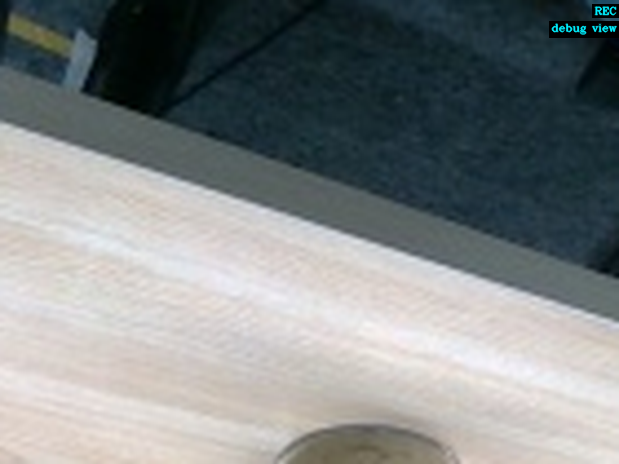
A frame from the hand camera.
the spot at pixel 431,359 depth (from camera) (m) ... 0.24
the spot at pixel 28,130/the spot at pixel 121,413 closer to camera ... spot at pixel 28,130
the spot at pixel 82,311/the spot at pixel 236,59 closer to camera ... spot at pixel 82,311
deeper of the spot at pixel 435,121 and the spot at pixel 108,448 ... spot at pixel 435,121
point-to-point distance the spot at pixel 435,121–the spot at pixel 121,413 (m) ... 0.58
